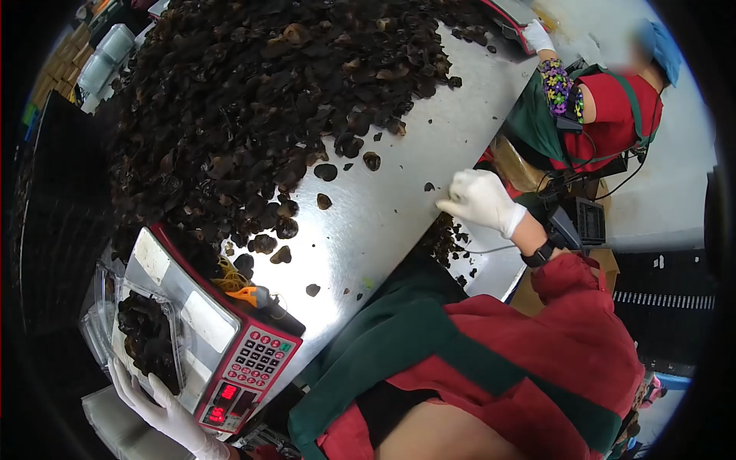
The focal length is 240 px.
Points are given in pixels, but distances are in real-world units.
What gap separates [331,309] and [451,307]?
195 mm

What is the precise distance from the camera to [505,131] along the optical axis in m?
0.680

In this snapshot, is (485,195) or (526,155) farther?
(526,155)

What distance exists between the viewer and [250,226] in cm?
34.5

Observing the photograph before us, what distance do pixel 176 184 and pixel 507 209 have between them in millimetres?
552

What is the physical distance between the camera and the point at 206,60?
0.251 m

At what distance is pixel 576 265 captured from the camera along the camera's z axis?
240 mm

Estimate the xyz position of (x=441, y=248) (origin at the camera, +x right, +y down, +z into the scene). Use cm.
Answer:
(42.0, 12.7, 122.8)

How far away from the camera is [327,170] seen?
1.227 feet

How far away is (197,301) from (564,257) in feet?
1.718

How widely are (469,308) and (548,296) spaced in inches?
5.20

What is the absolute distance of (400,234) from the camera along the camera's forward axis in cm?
39.4

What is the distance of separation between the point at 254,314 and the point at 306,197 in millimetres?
213

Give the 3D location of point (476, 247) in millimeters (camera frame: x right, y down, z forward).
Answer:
(659, 128, 1273)

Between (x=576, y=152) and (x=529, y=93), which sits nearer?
(x=576, y=152)

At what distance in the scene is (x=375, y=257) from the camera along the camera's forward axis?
38.4 cm

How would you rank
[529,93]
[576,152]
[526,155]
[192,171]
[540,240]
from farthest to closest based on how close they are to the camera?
[526,155]
[529,93]
[576,152]
[192,171]
[540,240]

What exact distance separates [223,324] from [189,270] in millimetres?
100

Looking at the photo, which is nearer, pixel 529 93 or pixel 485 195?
pixel 485 195

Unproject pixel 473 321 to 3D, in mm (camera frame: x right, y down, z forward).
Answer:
(119, 105, 222)

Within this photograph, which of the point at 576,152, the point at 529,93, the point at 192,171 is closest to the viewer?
the point at 192,171

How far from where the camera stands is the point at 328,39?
0.303m

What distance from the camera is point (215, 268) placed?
1.103 feet
